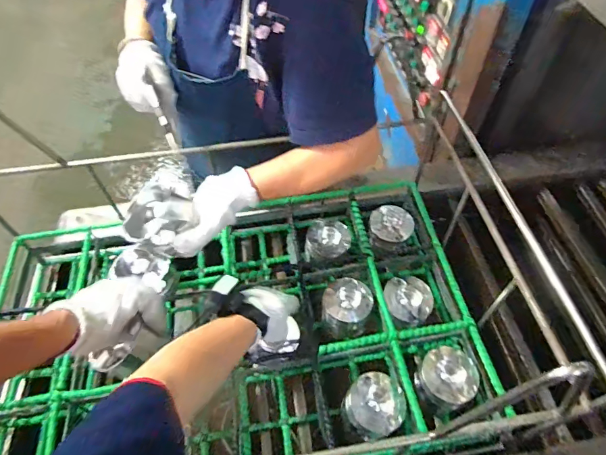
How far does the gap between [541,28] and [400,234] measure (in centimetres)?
52.9

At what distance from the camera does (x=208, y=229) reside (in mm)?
586

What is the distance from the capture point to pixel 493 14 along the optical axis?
0.707 meters

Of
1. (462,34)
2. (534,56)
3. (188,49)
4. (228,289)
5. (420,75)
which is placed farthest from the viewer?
(420,75)

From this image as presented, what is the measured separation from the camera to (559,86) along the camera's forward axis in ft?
3.074

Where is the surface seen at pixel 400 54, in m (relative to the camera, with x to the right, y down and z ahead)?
(0.286, -0.505, 1.172)

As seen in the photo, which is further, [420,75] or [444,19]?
[420,75]

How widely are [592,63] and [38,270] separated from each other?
127.5cm

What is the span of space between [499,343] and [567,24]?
678 millimetres

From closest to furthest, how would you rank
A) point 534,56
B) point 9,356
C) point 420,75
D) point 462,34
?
point 9,356 < point 462,34 < point 534,56 < point 420,75

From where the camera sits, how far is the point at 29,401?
67.0 centimetres

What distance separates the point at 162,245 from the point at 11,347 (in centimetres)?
20.3

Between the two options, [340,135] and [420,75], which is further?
[420,75]

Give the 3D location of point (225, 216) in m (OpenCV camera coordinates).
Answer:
(-0.111, -0.017, 0.596)

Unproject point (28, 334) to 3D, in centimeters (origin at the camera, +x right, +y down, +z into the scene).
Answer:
(-28.6, 11.1, 44.1)

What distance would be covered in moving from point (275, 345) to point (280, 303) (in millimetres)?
100

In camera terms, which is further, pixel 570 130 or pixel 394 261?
pixel 570 130

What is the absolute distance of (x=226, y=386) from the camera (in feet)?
2.323

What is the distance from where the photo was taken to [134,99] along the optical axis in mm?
668

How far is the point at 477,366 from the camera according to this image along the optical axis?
66.1cm

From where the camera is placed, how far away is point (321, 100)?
2.010ft

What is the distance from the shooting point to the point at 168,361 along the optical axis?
45.6 centimetres

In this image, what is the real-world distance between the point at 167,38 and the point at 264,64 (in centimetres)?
18.0
